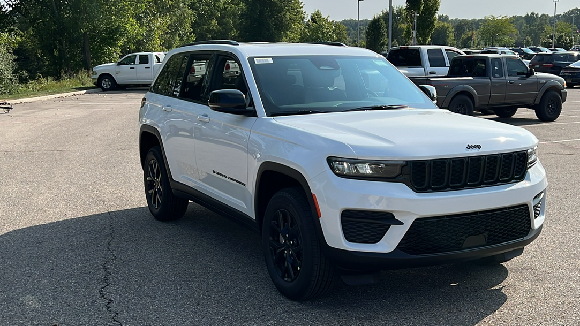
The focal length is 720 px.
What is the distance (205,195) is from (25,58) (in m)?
43.1

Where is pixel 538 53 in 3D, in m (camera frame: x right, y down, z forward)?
(13.00, -5.73, 36.86)

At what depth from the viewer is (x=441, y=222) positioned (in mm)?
4543

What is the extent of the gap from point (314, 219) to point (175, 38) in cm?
5238

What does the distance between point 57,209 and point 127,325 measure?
13.1 ft

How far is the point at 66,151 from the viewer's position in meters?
13.3

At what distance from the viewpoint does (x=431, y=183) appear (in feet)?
15.0

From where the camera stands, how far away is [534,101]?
18.3m

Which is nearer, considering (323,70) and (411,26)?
(323,70)

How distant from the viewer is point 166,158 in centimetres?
727

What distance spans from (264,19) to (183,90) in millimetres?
68761

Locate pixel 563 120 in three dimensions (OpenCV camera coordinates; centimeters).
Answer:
(734, -116, 1885)

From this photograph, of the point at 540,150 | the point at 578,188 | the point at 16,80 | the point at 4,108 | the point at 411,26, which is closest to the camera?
the point at 578,188

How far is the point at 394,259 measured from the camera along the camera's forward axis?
4.50 m

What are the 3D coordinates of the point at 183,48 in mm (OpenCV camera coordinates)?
(-1073, -1158, 7400)

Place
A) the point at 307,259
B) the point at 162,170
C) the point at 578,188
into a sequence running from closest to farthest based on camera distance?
1. the point at 307,259
2. the point at 162,170
3. the point at 578,188

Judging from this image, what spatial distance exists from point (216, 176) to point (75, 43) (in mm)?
38056

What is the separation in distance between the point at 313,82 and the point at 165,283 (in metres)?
2.01

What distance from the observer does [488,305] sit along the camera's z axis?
16.0ft

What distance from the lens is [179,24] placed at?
55.9 metres

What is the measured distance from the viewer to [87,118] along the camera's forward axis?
2081cm

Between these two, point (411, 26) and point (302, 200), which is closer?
point (302, 200)

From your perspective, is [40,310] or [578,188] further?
[578,188]
